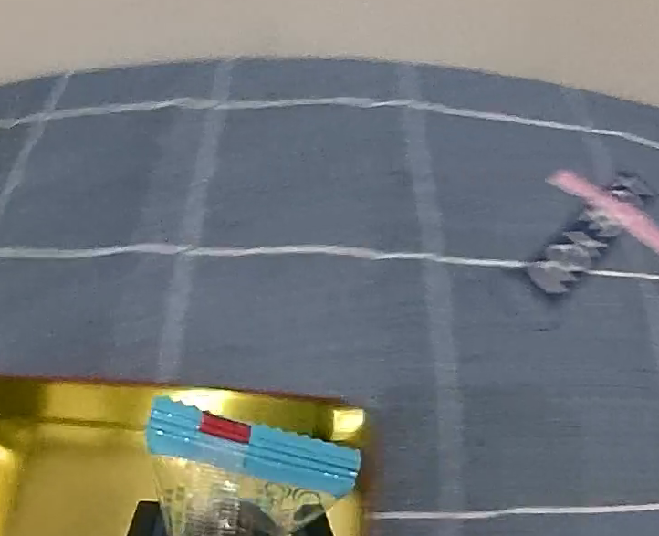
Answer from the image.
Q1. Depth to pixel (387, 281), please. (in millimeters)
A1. 267 mm

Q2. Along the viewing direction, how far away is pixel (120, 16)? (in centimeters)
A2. 35.1 cm

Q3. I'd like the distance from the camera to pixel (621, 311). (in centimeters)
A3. 26.4 cm

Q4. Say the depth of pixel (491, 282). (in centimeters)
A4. 26.9 cm

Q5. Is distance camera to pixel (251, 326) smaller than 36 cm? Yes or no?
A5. Yes

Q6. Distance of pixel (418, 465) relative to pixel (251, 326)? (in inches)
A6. 3.8 in

